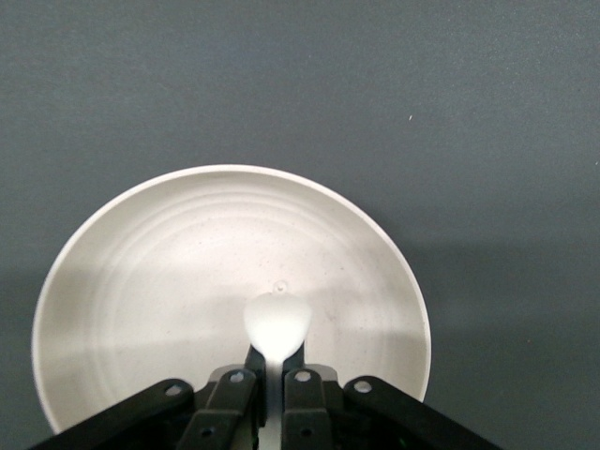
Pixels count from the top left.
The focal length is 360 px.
depth of the white spoon at 277,323 = 14.5 centimetres
range to the spot at pixel 292,249 = 19.5 centimetres
the spot at pixel 397,122–the white spoon at 277,323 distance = 11.9 centimetres
est. distance the spot at pixel 292,249 to the spot at pixel 305,91 = 8.2 centimetres
the spot at pixel 397,122 depth estimate = 18.9 centimetres
dist the spot at pixel 206,235 to the spot at pixel 217,277 = 2.3 centimetres
Euclidean the spot at pixel 510,52–the spot at pixel 486,69 = 1.4 centimetres
estimated depth of the spot at pixel 305,91 = 18.5 centimetres
